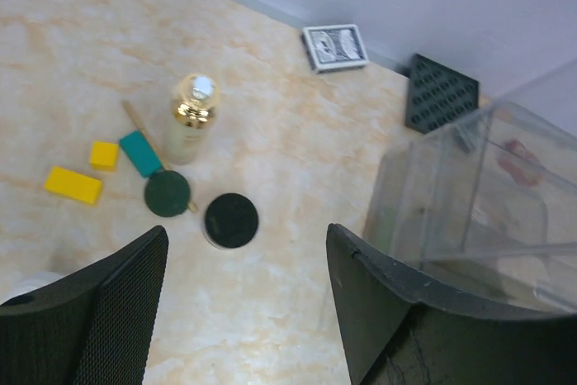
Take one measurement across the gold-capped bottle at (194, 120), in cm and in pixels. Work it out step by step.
Actual size ≈ 3.4 cm
Edge pixels: (173, 115), (210, 124)
Apparent size = sqrt((210 - 173)^2 + (124 - 115)^2) = 38 px
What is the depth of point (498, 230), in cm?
28.9
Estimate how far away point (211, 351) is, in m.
0.384
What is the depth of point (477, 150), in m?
0.336
